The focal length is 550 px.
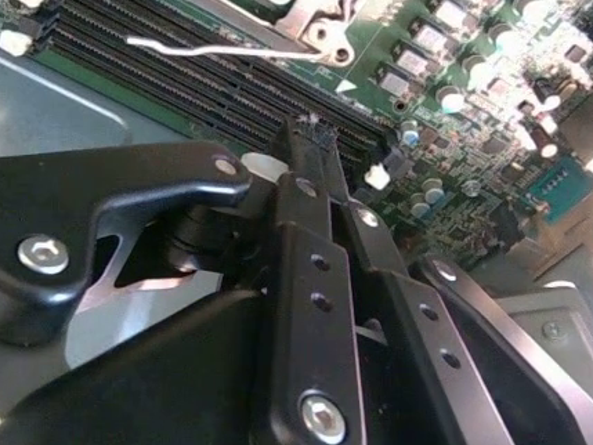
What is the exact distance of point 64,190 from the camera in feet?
0.272

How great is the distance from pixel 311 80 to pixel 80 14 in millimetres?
89

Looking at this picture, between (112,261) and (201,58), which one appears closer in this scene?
(112,261)

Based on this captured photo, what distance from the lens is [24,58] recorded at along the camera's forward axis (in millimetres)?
201

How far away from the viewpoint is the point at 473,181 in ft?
0.780

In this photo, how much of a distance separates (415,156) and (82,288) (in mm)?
181

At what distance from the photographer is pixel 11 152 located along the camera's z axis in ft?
0.572

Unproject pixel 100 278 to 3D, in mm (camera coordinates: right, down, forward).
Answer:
(-34, 10, 93)

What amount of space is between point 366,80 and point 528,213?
0.097 m

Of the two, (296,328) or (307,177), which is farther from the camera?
(307,177)

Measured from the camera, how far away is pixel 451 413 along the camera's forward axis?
75mm

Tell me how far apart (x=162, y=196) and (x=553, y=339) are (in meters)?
0.153

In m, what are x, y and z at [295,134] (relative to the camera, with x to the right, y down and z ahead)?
(0.000, -0.024, 0.149)

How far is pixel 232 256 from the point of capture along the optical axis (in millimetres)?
112

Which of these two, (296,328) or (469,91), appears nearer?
(296,328)

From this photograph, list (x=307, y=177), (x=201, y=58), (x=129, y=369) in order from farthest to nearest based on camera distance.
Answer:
1. (x=201, y=58)
2. (x=307, y=177)
3. (x=129, y=369)

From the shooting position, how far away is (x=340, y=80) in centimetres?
20.8

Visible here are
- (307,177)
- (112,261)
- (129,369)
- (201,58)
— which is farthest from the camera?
(201,58)

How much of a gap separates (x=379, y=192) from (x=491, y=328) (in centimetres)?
13.4

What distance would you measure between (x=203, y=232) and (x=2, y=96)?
12.6 cm

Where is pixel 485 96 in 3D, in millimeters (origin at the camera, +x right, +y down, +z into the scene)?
(73, -49, 212)

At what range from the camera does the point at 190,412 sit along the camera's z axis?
2.58 inches

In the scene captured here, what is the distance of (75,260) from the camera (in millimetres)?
73
